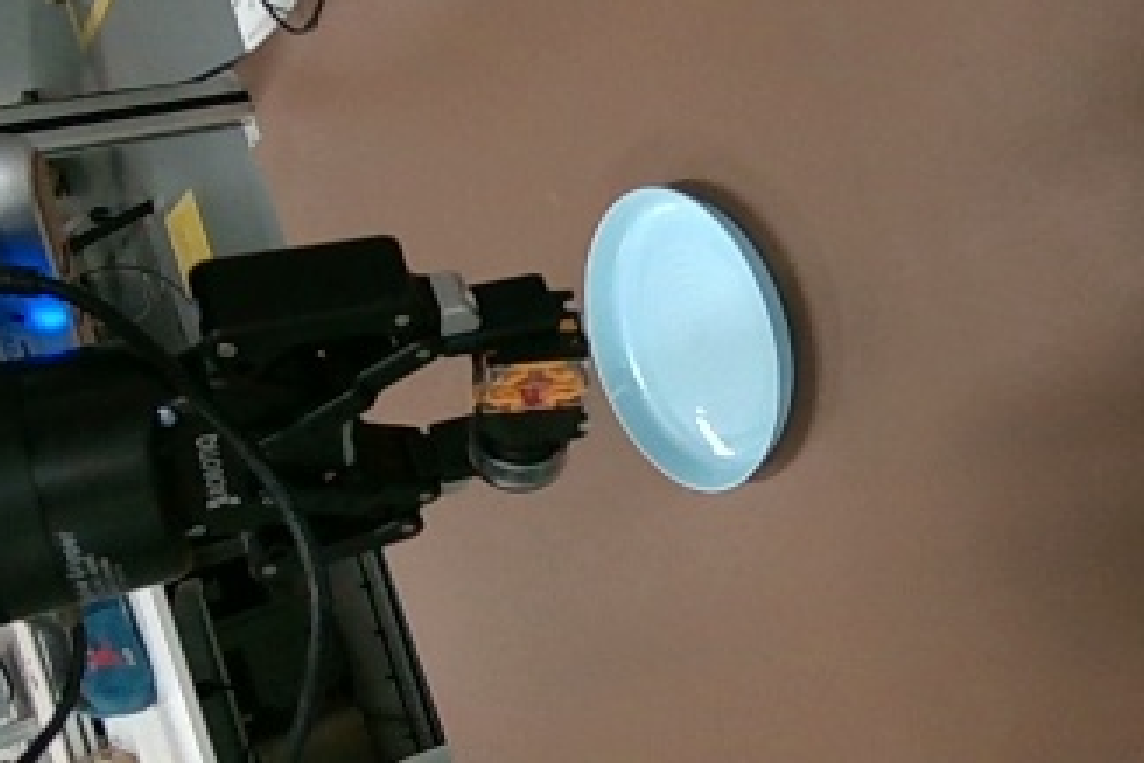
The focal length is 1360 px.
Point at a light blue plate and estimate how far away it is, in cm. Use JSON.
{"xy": [687, 313], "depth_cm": 81.8}
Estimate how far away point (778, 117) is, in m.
0.73
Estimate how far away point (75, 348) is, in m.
0.39
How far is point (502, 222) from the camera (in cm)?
97.8
